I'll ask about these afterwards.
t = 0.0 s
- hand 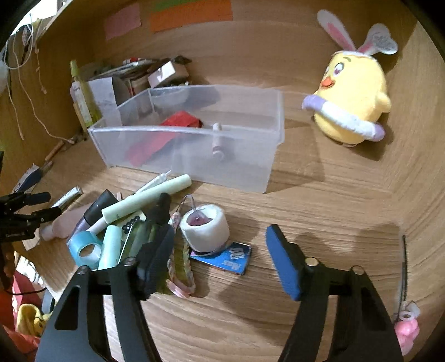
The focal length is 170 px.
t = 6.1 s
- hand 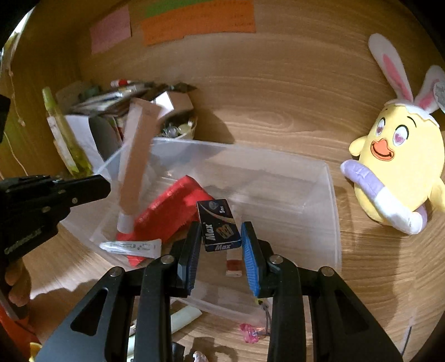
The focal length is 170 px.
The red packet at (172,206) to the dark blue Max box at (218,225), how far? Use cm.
9 cm

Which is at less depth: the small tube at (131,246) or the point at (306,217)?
The small tube at (131,246) is nearer.

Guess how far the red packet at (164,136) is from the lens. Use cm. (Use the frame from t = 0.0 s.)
That's 17 cm.

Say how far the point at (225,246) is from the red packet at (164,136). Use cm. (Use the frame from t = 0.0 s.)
It's about 12 cm.

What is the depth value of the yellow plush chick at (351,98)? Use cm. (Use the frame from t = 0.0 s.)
That's 17 cm.

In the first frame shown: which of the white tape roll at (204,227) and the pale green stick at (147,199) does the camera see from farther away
The pale green stick is further away.

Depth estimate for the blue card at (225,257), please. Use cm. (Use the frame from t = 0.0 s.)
14 cm or so.

